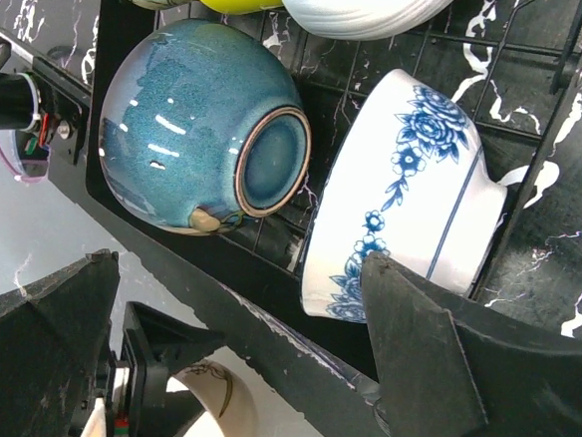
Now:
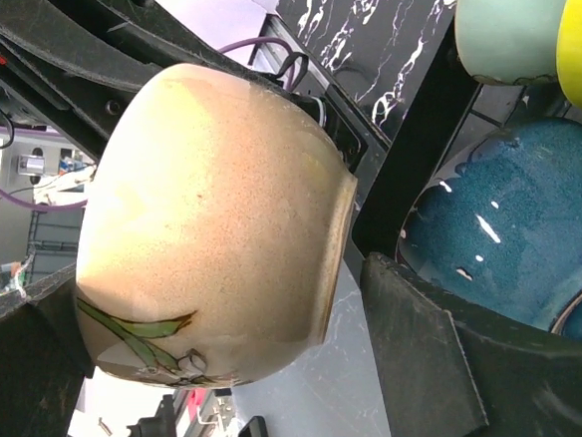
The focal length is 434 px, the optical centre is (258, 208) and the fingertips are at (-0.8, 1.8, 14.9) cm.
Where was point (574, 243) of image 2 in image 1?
[226, 109]
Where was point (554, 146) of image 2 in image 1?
[195, 37]
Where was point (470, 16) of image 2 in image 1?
out of view
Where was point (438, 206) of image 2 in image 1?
[128, 116]
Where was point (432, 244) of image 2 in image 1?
[124, 150]
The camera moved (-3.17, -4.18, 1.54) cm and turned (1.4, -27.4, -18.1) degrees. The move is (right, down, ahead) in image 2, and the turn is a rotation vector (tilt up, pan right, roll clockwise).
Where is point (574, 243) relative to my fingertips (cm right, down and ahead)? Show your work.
In image 1: (226, 109)
Lens distortion: small
Corrected for the turn = (226, 109) rotated by (-1.4, 27.4, 18.1) degrees = (475, 140)
Parallax in y = 140 - 243 = -103 px
Pixels from centre = 140 - 208 = -68 px
Depth = (focal length * move down - pixels from centre * move ahead) / parallax = (434 * (-4.18) - (-68) * 1.54) / (-103) = (-1814.12 - (-104.72)) / (-103) = -1709.4 / (-103) = 16.6 cm
Right of the camera ≈ 12.3 cm
Down from the camera ≈ 1.3 cm
Offset = (right, down, depth) - fingertips = (12.3, 1.3, 16.6) - (-0.8, 1.8, 14.9) = (13.1, -0.5, 1.7) cm
Between the fingers? no
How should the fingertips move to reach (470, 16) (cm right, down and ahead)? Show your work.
In image 1: out of view, so can't triangulate
Depth ≈ 21.0 cm
Right of the camera ≈ 10.4 cm
Down from the camera ≈ -9.4 cm
Offset = (right, down, depth) - fingertips = (10.4, -9.4, 21.0) - (-0.8, 1.8, 14.9) = (11.2, -11.2, 6.1) cm
Between the fingers? no
